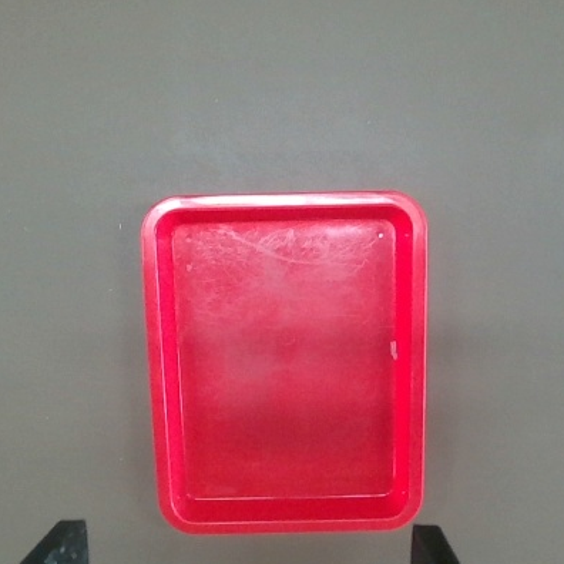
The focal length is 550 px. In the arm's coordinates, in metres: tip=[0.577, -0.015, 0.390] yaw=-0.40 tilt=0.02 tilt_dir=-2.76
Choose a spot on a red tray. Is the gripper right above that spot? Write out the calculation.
Red tray: pixel (157, 362)
Where the gripper would land: (281, 344)
Offset right in the picture ≈ -0.119 m
Offset up in the picture ≈ -0.011 m
Picture right, in the arm's axes = (cos(yaw), sin(yaw)) = (cos(-0.40), sin(-0.40)) = (0.921, -0.389)
Picture up, in the arm's axes = (-sin(yaw), cos(yaw)) = (0.389, 0.921)
Move = offset right * picture right + offset up * picture up = -0.119 * (0.921, -0.389) + (-0.011) * (0.389, 0.921) = (-0.114, 0.036) m
New position = tip + move = (0.577, -0.015) + (-0.114, 0.036) = (0.463, 0.021) m
Length of the move = sqrt((-0.114)^2 + 0.036^2) = 0.120 m
Lined up (within 0.02 m)? 0.120 >= 0.02, so no
